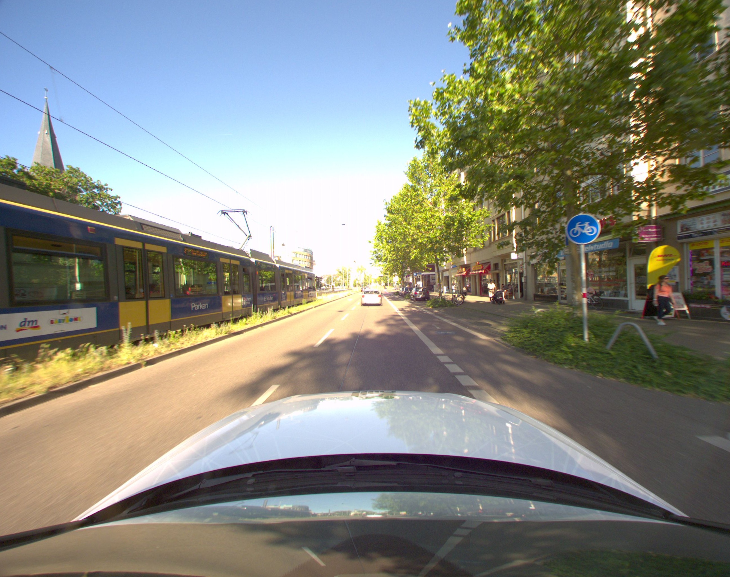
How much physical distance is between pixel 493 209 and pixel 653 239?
8800mm

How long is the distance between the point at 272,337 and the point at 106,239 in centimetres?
473

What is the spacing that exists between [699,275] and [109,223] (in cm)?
1855

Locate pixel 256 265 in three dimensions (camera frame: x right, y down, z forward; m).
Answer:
(-5.71, -1.04, 13.75)

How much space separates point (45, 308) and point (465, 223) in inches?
721

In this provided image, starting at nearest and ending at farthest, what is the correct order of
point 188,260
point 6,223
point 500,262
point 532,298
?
1. point 6,223
2. point 188,260
3. point 532,298
4. point 500,262

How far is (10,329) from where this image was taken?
442 centimetres

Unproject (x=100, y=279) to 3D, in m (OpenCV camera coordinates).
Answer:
(-5.81, -0.15, 5.88)

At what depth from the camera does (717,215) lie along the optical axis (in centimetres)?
862

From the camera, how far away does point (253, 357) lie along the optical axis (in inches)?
248

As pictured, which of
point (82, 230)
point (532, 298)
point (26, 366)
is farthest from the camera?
point (532, 298)

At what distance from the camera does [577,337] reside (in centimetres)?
582

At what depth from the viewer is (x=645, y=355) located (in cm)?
473

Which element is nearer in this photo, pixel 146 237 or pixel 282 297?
pixel 146 237

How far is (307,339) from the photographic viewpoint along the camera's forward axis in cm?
846

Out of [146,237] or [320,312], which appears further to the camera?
[320,312]

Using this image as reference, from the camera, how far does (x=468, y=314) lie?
15.1 metres

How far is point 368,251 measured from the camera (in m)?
34.2

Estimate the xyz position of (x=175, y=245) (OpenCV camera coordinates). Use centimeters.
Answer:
(-588, -123, 826)

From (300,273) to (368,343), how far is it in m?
15.4

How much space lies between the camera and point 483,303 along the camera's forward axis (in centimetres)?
2097

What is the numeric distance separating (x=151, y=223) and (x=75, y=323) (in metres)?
3.53

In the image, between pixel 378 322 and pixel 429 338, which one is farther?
pixel 378 322
